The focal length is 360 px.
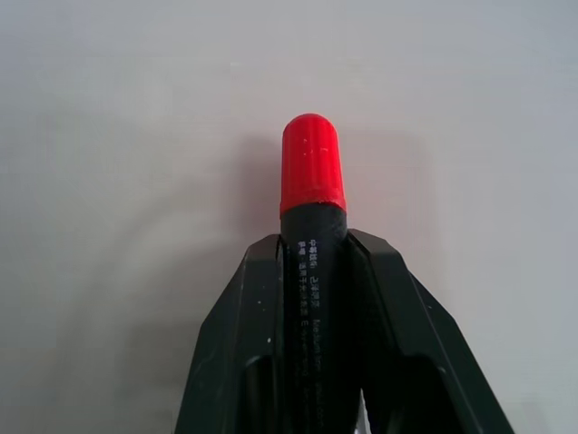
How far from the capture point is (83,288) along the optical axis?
94 mm

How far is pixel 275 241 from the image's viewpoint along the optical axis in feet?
0.285

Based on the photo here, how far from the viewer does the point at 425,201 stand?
0.400 ft

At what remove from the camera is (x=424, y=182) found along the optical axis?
125 millimetres

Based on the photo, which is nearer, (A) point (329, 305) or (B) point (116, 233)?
(A) point (329, 305)

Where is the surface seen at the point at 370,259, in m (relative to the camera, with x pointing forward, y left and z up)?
(0.073, -0.017, -0.009)

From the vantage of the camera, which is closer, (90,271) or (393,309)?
(393,309)

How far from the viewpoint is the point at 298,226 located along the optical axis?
0.284 ft

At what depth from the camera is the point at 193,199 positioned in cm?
11.0

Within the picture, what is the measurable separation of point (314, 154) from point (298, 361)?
0.052m

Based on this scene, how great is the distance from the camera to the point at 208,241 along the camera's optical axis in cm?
10.6

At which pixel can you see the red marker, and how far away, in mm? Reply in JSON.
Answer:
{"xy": [312, 180], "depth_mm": 92}

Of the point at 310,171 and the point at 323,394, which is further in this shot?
the point at 310,171

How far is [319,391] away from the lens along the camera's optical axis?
0.233 ft

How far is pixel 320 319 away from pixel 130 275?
5.6 centimetres

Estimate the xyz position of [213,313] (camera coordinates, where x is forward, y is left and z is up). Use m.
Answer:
(0.064, 0.014, -0.017)

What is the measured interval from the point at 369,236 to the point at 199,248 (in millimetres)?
50

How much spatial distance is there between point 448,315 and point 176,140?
9.5cm
